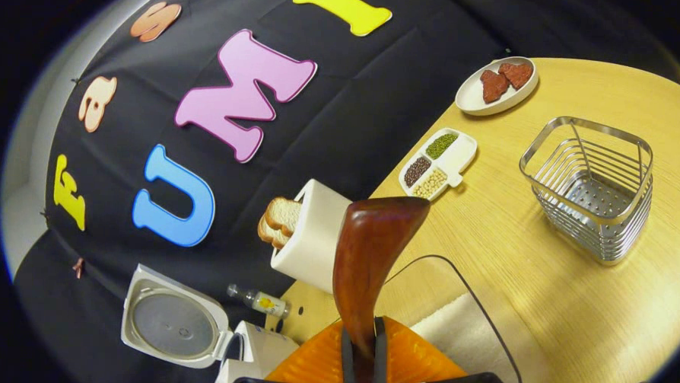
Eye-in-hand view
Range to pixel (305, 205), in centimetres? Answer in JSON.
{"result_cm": 42.3}
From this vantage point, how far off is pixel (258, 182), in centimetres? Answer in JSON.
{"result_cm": 67.8}
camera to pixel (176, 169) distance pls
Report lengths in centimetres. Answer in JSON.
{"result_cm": 64.2}
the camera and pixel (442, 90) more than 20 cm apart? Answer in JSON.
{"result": true}
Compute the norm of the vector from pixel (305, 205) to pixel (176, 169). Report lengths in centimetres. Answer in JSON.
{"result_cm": 52.3}
